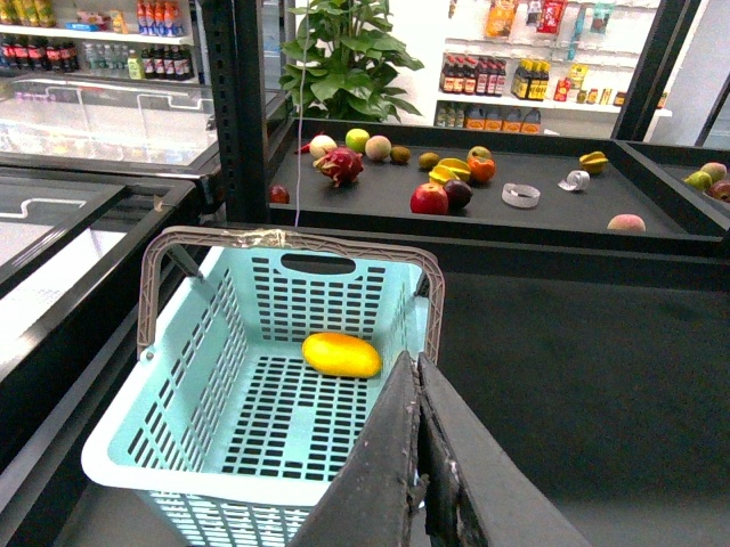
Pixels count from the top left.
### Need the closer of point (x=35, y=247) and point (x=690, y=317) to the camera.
point (x=35, y=247)

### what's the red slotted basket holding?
The basket is pale teal, not red, and it's holding a single yellow item.

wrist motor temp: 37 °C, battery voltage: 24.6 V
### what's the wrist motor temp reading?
The wrist motor temp is 37 °C.

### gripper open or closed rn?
Looks closed.

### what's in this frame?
A gripper reaches in front of a pale teal slotted basket holding a yellow item, with a dark display of assorted fruit, a leafy plant and shelves of bottled drinks behind.

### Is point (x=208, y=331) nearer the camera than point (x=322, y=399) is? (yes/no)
yes

